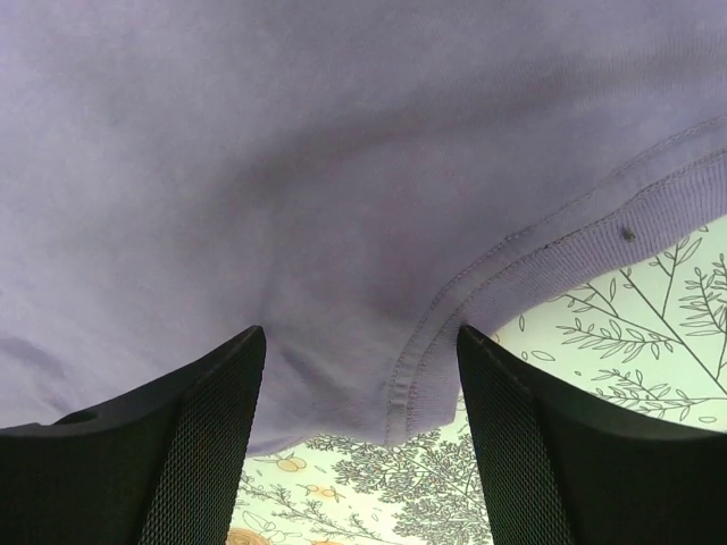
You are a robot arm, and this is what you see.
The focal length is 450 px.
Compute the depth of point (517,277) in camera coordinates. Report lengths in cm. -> Around 13.0 cm.
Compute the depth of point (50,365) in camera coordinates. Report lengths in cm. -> Around 18.0 cm.
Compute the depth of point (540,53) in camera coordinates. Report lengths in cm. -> Around 9.6 cm.
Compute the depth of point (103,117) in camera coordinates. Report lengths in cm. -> Around 11.5 cm.
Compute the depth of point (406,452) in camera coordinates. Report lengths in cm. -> Around 19.9 cm.
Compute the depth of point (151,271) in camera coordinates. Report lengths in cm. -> Around 14.6 cm.
